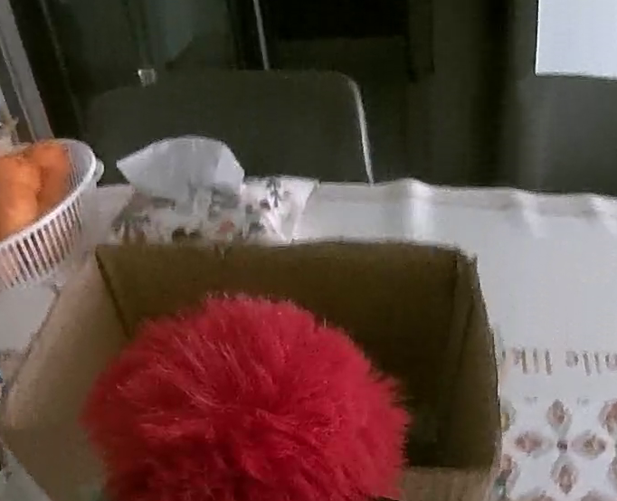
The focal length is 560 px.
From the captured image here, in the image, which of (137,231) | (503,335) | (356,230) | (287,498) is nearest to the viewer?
(287,498)

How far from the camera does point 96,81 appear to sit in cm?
164.7

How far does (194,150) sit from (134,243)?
21.0 cm

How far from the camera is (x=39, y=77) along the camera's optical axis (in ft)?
5.376

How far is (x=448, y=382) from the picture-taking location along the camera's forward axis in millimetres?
344

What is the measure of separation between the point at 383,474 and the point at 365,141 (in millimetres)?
590

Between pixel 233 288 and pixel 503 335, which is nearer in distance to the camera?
pixel 233 288

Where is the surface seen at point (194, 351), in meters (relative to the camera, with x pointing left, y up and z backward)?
(0.021, -0.019, -0.103)

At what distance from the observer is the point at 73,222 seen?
0.582 m

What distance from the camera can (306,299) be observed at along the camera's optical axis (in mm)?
341

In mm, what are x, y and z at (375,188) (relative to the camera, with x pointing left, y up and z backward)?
(-79, 72, -646)

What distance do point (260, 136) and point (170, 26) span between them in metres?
1.042

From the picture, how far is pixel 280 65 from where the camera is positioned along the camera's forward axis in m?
1.626

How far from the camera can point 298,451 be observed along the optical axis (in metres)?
0.086

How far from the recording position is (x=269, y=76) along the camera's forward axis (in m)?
0.657

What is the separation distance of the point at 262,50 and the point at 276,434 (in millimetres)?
1561

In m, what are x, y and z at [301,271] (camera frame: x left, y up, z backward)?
(0.004, -0.012, -0.329)

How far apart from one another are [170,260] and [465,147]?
1554 millimetres

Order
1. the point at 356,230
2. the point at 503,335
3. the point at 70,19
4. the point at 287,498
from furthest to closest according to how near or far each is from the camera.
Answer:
the point at 70,19 → the point at 356,230 → the point at 503,335 → the point at 287,498

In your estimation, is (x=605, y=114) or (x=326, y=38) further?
(x=326, y=38)

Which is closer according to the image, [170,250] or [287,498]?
[287,498]

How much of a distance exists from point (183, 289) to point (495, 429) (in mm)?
214

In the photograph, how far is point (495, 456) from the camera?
0.202m
